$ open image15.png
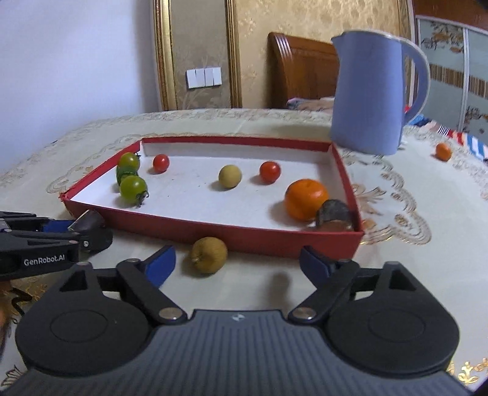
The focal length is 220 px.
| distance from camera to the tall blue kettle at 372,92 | 31.6 cm |
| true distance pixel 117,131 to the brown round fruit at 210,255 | 57.6 cm |
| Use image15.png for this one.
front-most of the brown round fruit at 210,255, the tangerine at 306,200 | The brown round fruit |
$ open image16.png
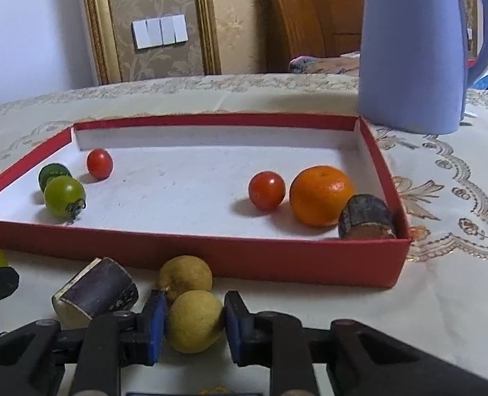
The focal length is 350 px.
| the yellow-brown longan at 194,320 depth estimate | 12.5 cm |
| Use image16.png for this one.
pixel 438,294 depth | 17.3 cm |
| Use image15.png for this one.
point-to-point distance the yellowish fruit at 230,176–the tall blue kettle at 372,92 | 29.2 cm |
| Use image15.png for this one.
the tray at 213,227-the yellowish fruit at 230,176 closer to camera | The tray |
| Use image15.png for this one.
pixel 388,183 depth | 26.9 cm |
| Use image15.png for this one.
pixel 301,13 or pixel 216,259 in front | Pixel 216,259 |
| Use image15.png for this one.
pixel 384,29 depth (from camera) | 147.5 cm |
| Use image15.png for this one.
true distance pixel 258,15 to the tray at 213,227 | 129.9 cm |
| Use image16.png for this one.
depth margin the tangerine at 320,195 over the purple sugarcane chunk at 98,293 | 7.0 cm |
